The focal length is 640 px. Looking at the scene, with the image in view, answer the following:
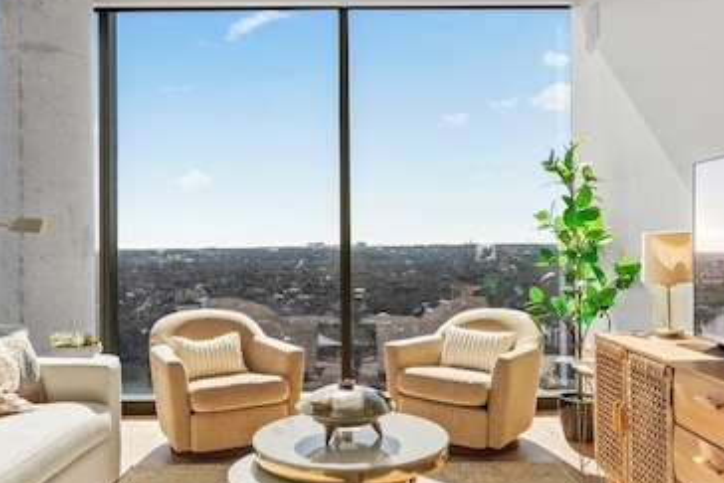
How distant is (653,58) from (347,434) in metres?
2.74

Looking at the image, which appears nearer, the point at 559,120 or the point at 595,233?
the point at 595,233

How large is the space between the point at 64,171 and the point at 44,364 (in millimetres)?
1498

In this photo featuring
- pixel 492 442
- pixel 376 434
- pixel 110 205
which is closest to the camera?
pixel 376 434

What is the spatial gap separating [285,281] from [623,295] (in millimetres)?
2377

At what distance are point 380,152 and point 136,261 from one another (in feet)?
6.66

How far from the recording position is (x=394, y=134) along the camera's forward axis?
4.82 meters

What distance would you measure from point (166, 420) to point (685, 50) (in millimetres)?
3464

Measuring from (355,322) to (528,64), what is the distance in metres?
2.36

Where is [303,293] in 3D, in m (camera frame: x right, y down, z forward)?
(-0.45, 0.40, 4.84)

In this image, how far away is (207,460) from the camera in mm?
3677

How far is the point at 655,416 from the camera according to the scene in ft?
8.47

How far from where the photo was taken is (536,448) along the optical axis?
3884 millimetres

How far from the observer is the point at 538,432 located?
4.22 meters

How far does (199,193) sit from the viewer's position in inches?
188

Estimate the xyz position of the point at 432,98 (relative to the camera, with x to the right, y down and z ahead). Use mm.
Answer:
(524, -1075, 4823)

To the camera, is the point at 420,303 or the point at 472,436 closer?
the point at 472,436

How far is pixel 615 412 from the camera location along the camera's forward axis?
114 inches

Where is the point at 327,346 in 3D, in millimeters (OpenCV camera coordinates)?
(-272, 808, 4845)

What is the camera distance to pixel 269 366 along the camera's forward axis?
395 centimetres

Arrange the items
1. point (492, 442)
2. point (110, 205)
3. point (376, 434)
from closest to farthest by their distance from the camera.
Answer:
1. point (376, 434)
2. point (492, 442)
3. point (110, 205)

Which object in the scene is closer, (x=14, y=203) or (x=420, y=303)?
(x=14, y=203)

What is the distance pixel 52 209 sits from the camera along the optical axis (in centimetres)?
406
